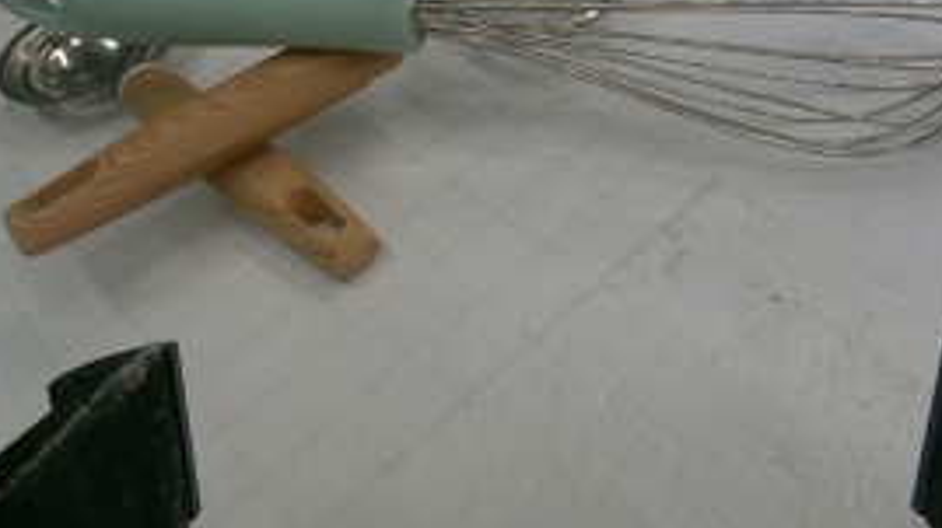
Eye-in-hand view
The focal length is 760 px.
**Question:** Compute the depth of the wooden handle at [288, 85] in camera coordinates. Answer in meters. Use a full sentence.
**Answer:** The z-distance from the camera to the wooden handle at [288, 85] is 0.212 meters.

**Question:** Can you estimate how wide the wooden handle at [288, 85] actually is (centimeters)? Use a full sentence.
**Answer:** The real width of the wooden handle at [288, 85] is roughly 1.8 centimeters.

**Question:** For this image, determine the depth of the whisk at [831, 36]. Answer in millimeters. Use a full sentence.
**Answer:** The distance from the camera to the whisk at [831, 36] is 232 millimeters.

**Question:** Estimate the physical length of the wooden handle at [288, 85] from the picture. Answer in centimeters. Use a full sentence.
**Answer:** The maximum extent of the wooden handle at [288, 85] is roughly 10.4 centimeters.

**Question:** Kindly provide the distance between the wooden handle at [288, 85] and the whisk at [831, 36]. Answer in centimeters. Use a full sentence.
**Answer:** distance from the wooden handle at [288, 85] to the whisk at [831, 36] is roughly 16.4 centimeters

